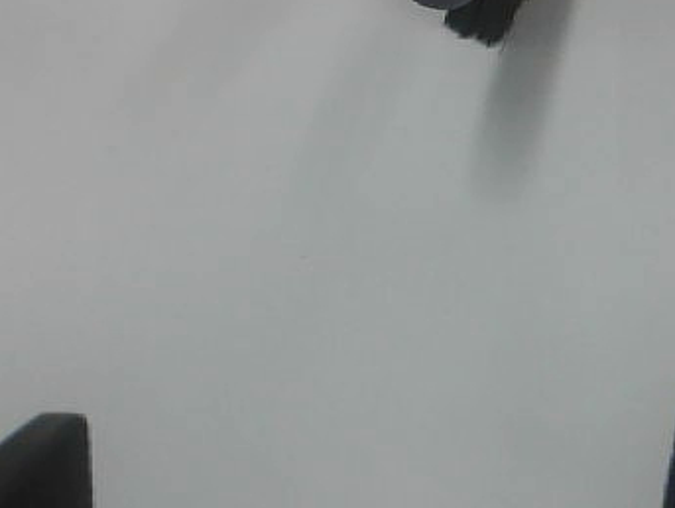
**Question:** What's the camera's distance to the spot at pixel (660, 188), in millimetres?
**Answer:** 476 mm

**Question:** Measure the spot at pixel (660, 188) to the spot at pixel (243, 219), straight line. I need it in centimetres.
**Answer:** 20.3 cm

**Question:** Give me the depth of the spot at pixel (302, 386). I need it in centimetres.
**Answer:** 40.5 cm

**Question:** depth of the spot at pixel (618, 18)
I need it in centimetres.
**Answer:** 55.5 cm

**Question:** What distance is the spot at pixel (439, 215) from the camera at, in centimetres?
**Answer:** 46.2 cm

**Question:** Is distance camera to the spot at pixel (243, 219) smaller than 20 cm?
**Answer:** no

